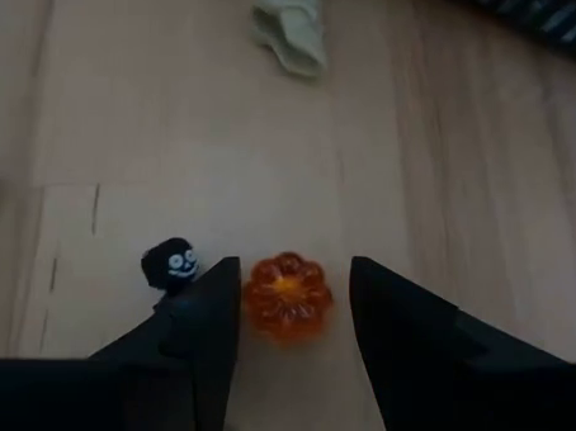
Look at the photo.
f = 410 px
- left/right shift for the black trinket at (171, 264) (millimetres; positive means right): -31
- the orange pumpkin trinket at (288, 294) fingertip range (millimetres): 5
